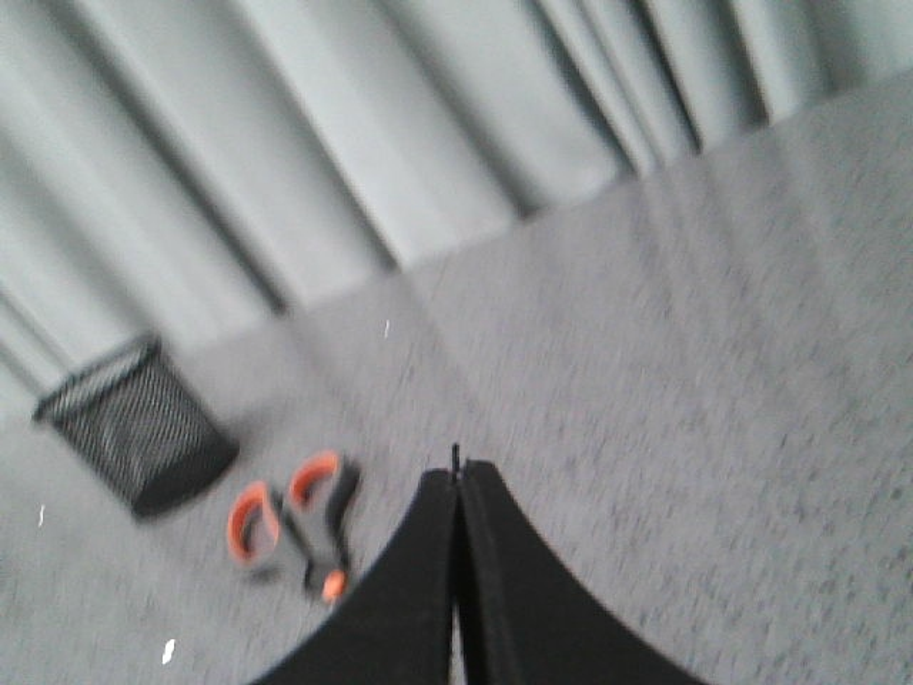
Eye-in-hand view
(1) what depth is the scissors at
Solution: roughly 0.36m
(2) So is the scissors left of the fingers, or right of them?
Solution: left
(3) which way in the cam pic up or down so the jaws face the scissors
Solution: down
